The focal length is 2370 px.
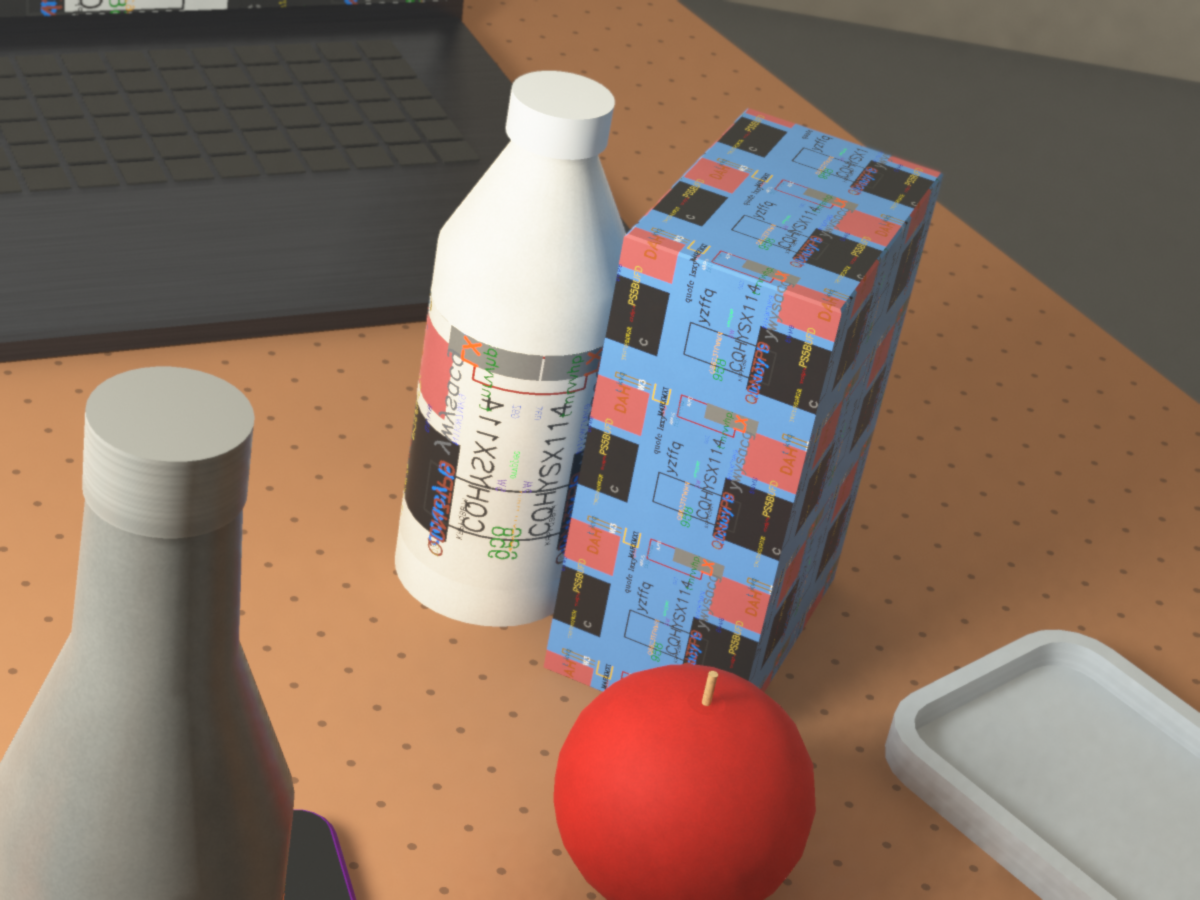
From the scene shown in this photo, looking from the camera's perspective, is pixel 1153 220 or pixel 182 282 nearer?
pixel 182 282

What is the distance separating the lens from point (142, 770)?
0.448 m

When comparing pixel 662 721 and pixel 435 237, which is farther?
pixel 435 237

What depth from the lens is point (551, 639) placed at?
73.7 centimetres

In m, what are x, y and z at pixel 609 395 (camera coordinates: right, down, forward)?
(0.003, -0.016, 0.684)

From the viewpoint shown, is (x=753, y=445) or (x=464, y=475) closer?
(x=753, y=445)

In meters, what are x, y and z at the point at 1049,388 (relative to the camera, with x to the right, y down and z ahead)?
(0.177, -0.024, 0.933)

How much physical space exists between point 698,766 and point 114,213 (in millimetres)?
393

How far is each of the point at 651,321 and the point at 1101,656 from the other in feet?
0.694

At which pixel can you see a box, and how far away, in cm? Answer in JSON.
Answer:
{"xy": [737, 403], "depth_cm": 66.8}

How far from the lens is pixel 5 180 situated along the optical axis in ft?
2.994

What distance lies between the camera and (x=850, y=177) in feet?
2.314

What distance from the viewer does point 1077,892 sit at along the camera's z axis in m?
0.683

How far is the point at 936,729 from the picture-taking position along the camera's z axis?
74.6 centimetres

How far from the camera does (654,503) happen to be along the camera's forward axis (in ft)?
2.284

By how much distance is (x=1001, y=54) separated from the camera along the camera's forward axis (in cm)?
311.5

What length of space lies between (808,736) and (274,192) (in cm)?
33.9

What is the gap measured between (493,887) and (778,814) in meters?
0.088
